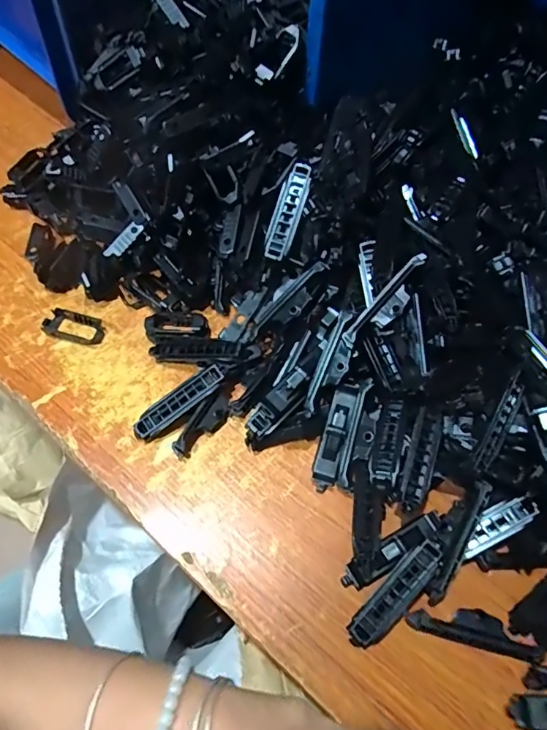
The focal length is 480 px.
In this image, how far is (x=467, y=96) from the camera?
449mm

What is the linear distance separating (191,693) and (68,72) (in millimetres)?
531

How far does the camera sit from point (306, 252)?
373 millimetres

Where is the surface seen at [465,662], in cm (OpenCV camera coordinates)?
(12.1, 18.7, 30.4)

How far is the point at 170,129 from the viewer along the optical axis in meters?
0.368

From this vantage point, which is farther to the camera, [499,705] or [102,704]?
[499,705]

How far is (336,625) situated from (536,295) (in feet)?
0.839

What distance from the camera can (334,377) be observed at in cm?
34.8

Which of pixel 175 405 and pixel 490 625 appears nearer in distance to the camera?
pixel 490 625

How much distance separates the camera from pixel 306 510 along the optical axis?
1.125 ft

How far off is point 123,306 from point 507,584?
35.9cm

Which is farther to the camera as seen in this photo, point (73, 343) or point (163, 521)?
point (73, 343)

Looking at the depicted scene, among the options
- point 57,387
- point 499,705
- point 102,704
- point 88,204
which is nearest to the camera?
point 102,704

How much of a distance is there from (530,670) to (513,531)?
0.264ft

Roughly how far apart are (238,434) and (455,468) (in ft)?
0.519

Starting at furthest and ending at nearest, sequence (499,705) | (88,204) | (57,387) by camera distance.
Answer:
1. (88,204)
2. (57,387)
3. (499,705)

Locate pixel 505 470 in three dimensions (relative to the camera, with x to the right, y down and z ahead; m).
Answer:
(0.159, 0.072, 0.331)

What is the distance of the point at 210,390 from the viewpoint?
14.09 inches

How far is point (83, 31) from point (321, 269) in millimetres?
325

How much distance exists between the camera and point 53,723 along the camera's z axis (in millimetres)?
256

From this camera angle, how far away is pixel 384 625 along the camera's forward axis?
0.978ft

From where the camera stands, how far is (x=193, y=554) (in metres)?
0.325

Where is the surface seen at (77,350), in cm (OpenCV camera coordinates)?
(-16.0, -1.2, 39.6)
